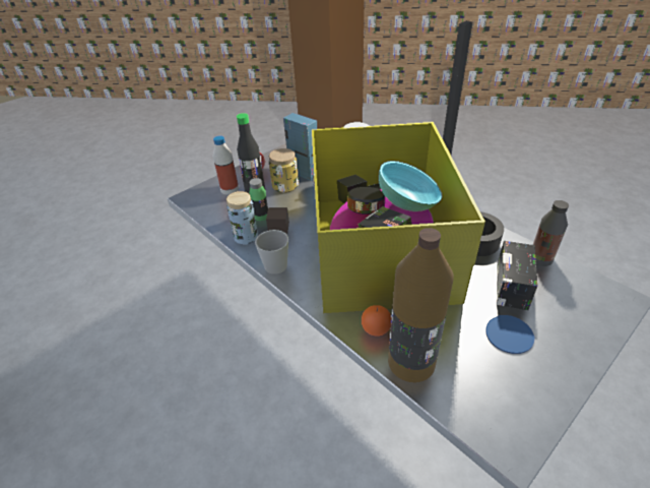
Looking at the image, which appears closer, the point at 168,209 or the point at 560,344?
the point at 560,344

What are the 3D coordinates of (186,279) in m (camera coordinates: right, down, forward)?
(-0.722, 0.182, 2.321)

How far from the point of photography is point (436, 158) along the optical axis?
1.076 m

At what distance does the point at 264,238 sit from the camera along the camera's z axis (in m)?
1.030

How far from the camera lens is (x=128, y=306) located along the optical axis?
86.33 inches

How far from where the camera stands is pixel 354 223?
1.025 meters

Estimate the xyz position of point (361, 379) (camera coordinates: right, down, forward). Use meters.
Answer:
(0.148, 0.557, 1.831)

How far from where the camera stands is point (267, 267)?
1.023 metres

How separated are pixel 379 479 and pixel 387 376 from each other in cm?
91.7

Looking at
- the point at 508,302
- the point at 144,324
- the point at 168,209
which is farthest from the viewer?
the point at 168,209

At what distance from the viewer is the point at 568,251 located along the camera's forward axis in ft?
7.720

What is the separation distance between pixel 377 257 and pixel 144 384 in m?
1.437

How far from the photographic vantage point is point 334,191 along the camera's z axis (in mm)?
1214

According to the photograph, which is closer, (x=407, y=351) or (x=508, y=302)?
(x=407, y=351)

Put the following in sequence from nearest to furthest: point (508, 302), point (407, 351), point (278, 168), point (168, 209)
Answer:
point (407, 351), point (508, 302), point (278, 168), point (168, 209)

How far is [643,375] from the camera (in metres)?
1.790

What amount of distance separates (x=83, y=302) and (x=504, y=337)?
2066 mm

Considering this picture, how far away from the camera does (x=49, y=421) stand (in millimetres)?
1751

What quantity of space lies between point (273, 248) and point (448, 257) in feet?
1.347

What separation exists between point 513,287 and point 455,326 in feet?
0.458

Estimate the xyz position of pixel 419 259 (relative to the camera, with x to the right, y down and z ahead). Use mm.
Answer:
(138, 23, 647)

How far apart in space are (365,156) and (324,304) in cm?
43.1

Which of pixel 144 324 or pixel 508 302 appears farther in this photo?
pixel 144 324
